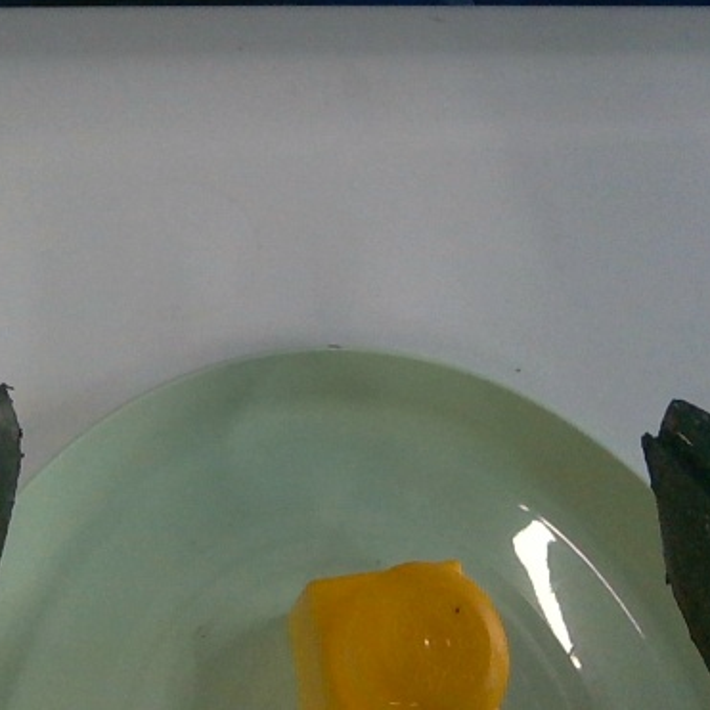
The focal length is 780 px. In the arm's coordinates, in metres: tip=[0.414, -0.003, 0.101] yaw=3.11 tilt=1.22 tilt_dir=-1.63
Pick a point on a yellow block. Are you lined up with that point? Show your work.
Yellow block: at (399, 663)
Spot straight below the gripper: (277, 631)
Gap right in the image ≈ 0.016 m
Gap up in the image ≈ -0.018 m
Image right, in the arm's axes = (cos(yaw), sin(yaw)) = (cos(3.11), sin(3.11)) = (-1.000, 0.032)
Image up, in the arm's axes = (-sin(yaw), cos(yaw)) = (-0.032, -1.000)
Move = gap right × image right + gap up × image up = 0.016 × (-1.000, 0.032) + (-0.018) × (-0.032, -1.000) = (-0.015, 0.019) m
New position = tip + move = (0.414, -0.003) + (-0.015, 0.019) = (0.399, 0.016) m
Distance to move = √((-0.015)² + 0.019²) = 0.024 m
Lined up (within 0.02 m)? 0.024 ≥ 0.02, so no
